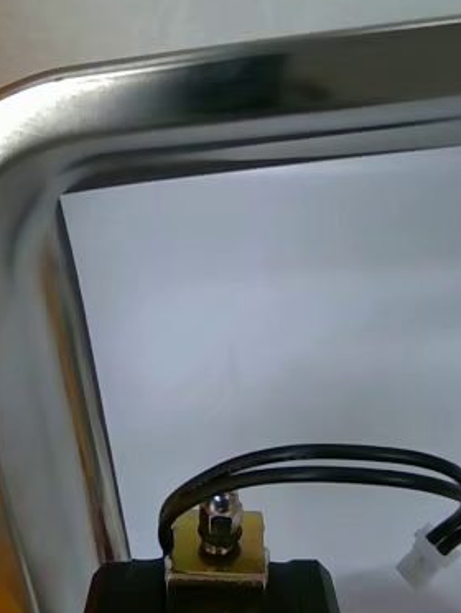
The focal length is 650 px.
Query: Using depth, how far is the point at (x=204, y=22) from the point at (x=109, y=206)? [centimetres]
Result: 4
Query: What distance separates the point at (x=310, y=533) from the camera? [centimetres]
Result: 16
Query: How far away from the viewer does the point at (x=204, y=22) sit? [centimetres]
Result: 13
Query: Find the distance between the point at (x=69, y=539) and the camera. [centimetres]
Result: 15
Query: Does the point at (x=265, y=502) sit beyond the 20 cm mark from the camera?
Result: no
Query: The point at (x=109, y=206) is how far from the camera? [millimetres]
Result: 135
